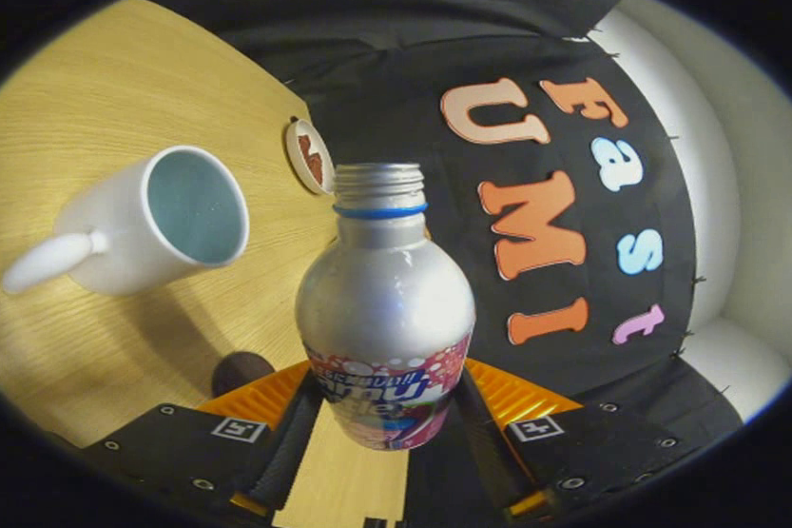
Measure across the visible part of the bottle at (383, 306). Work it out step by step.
True size ≈ 6.3 cm
Edge pixels: (296, 306), (473, 306)
Apparent size = 473 − 296 = 177 px
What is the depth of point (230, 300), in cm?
28.0
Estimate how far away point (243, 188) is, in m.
0.373
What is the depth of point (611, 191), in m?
0.715
